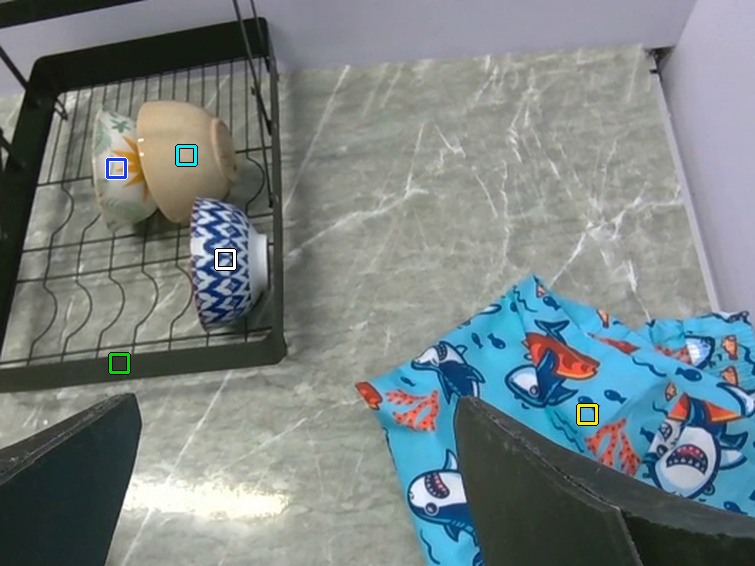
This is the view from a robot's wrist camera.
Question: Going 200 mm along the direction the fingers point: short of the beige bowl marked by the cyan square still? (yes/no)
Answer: yes

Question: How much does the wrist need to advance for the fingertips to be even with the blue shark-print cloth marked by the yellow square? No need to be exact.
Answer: about 135 mm

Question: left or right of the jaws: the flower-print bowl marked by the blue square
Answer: left

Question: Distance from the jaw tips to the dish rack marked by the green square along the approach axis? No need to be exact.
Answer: about 202 mm

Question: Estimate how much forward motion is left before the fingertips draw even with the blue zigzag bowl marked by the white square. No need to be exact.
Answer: about 247 mm

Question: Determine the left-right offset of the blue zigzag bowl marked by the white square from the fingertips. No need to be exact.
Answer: 65 mm left

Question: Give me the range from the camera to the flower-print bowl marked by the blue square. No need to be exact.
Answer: about 505 mm

